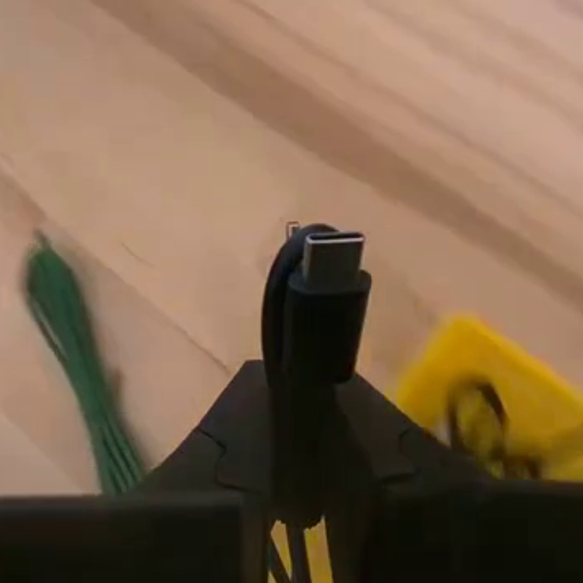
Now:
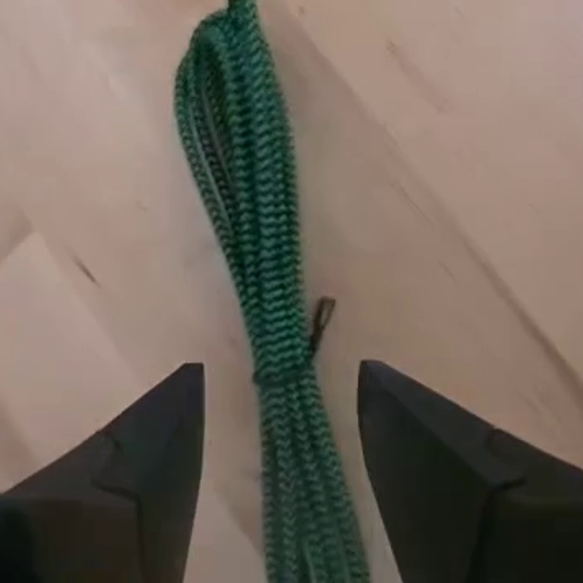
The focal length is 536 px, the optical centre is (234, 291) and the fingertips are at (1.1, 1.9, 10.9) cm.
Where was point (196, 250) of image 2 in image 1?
[46, 364]
